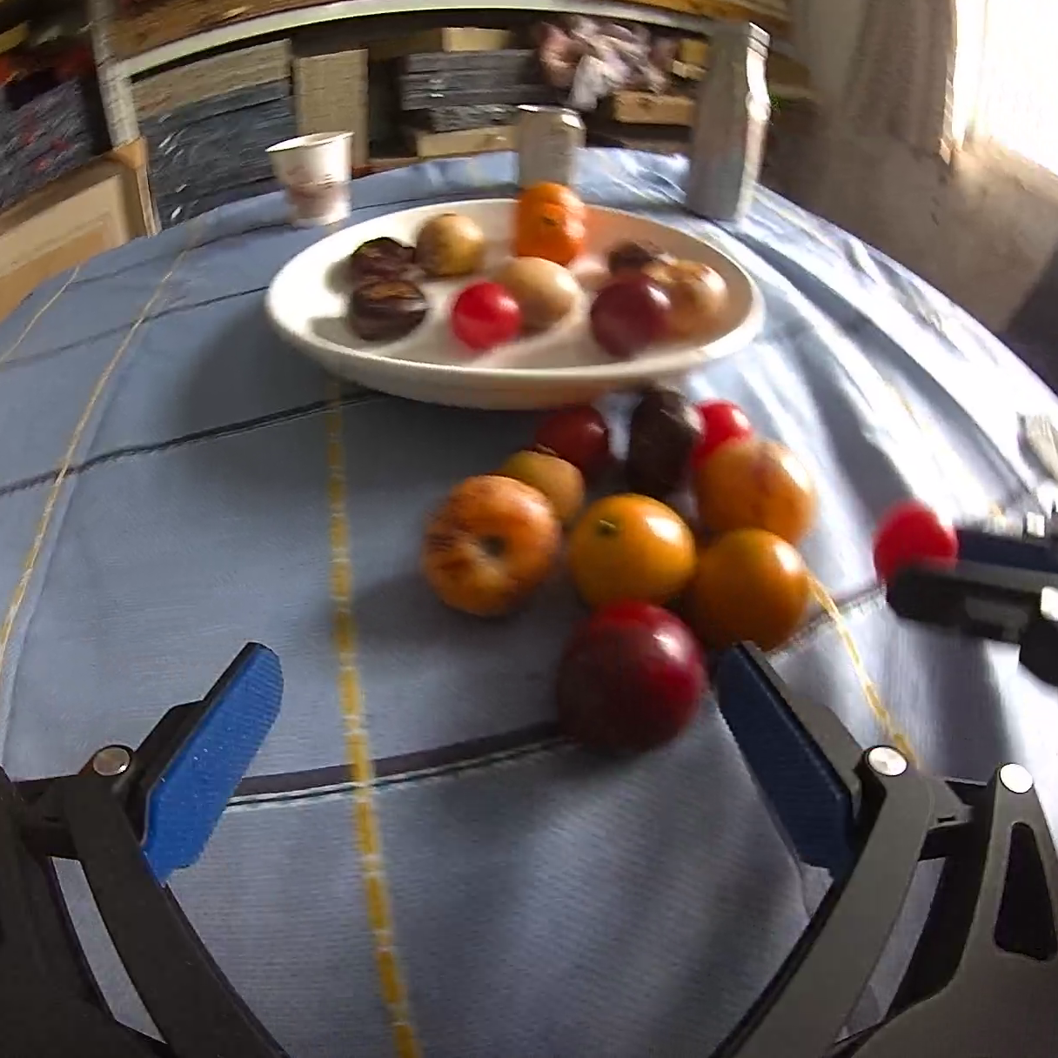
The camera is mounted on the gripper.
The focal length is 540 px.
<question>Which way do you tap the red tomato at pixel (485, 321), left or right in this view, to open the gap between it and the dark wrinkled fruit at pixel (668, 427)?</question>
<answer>left</answer>
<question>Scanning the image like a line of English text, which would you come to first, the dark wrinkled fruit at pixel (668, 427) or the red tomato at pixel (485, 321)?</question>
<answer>the red tomato</answer>
